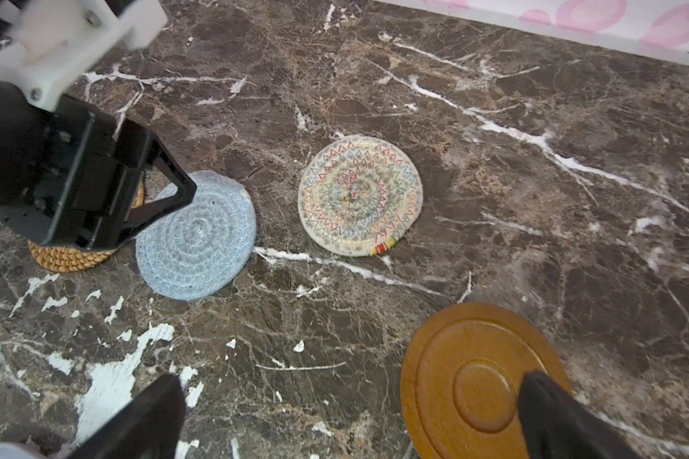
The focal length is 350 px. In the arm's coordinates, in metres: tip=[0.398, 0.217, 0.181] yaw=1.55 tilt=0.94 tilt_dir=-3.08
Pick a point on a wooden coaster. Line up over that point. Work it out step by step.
Wooden coaster: pixel (473, 399)
Where the gripper would land: (371, 385)
Gap right in the picture ≈ 0.066 m
Gap up in the picture ≈ -0.008 m
Picture right, in the arm's axes = (cos(yaw), sin(yaw)) = (cos(1.55), sin(1.55)) = (0.021, 1.000)
Picture up, in the arm's axes = (-sin(yaw), cos(yaw)) = (-1.000, 0.021)
Move = gap right × picture right + gap up × picture up = 0.066 × (0.021, 1.000) + (-0.008) × (-1.000, 0.021) = (0.009, 0.066) m
Goal = tip + move = (0.398, 0.217) + (0.009, 0.066) = (0.407, 0.283) m
Distance to move = √(0.009² + 0.066²) = 0.067 m
Lined up to begin with (within 0.02 m)? 0.067 ≥ 0.02, so no
